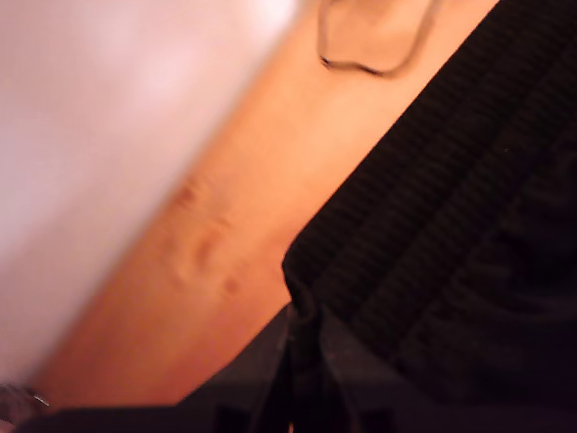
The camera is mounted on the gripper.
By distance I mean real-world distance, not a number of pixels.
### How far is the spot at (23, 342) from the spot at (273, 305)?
Roughly 31.0 cm.

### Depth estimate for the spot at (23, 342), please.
It's 47.8 cm away.

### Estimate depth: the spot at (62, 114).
37.3 cm, roughly.

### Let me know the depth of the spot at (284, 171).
Roughly 38.7 cm from the viewpoint.

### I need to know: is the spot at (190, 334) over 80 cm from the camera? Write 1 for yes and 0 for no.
0

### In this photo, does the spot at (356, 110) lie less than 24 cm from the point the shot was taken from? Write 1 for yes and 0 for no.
0

